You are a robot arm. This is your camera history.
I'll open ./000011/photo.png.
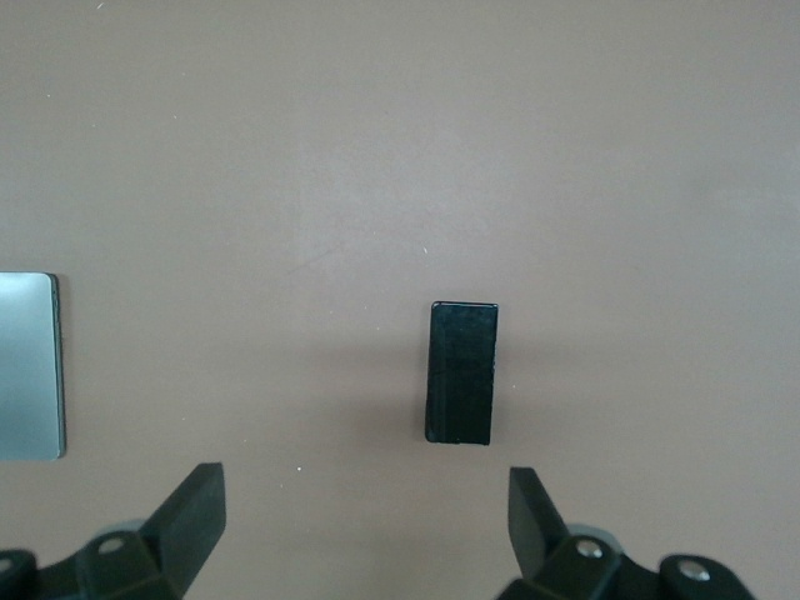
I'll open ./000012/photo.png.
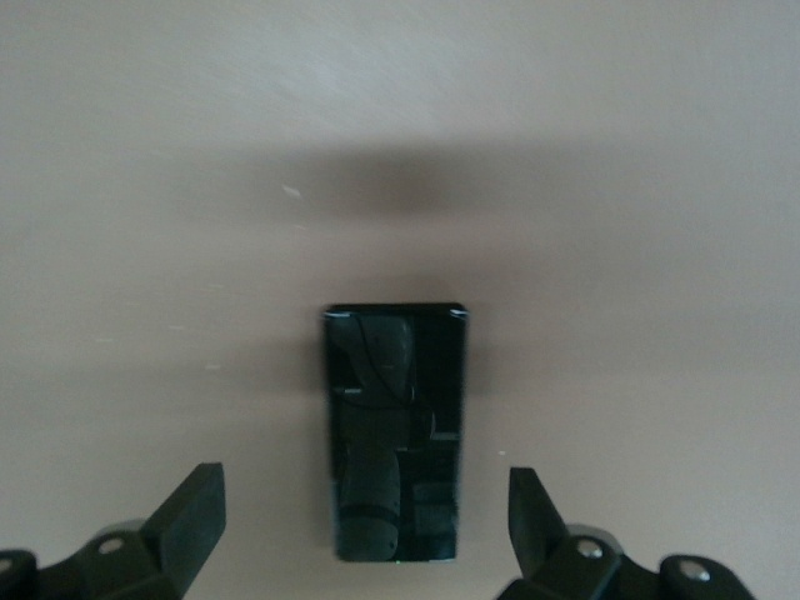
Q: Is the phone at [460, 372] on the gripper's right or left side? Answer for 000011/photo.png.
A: Right, as far as I can tell.
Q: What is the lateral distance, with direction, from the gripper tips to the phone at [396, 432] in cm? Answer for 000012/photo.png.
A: It comes to 0.8 centimetres right.
